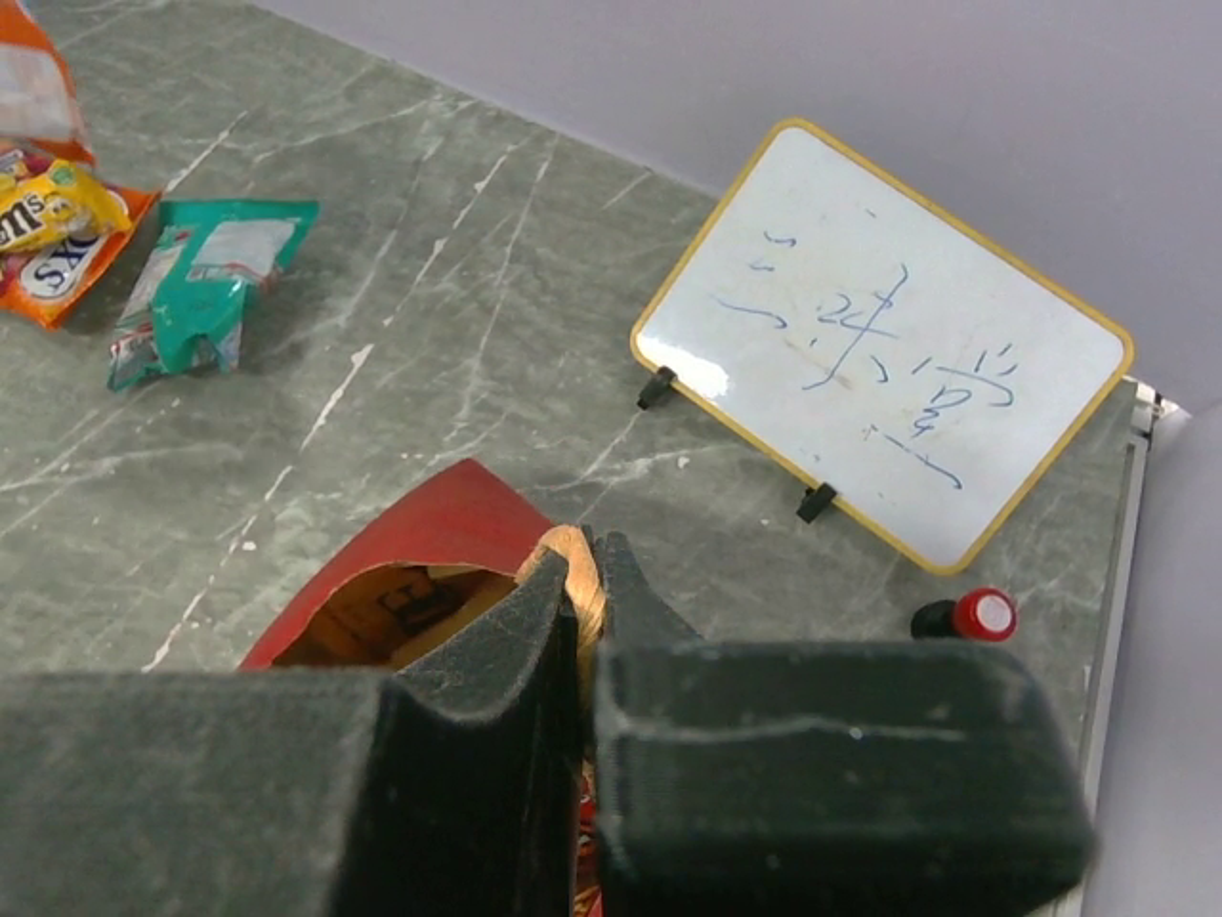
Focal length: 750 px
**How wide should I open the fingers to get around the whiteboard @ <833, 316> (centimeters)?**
Best guess: 21.0 cm.

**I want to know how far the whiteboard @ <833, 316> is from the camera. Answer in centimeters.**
Looks like 54.4 cm.

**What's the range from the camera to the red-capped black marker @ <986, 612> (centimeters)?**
It's roughly 48.0 cm from the lens.

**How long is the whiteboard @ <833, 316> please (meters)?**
Probably 0.297 m.

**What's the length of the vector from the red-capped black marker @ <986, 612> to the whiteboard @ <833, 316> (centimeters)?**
About 22.7 cm, straight-line.

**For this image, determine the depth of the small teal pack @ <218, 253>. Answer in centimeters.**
The camera is 53.5 cm from the small teal pack @ <218, 253>.

